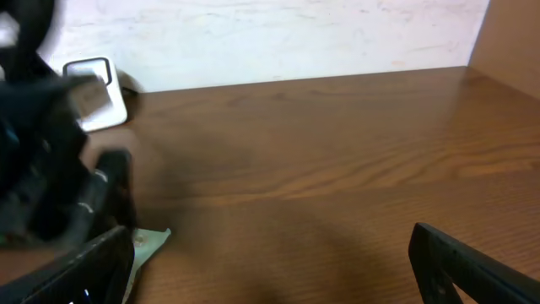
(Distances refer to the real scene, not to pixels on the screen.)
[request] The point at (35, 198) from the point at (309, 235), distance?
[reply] 21.5 cm
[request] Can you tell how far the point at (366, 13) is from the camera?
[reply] 51.8 cm
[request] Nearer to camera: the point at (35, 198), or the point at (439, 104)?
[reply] The point at (35, 198)
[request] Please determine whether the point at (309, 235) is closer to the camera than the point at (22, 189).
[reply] No
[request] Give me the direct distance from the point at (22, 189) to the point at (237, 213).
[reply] 19.2 cm
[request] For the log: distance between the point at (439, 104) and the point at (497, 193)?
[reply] 21.6 cm
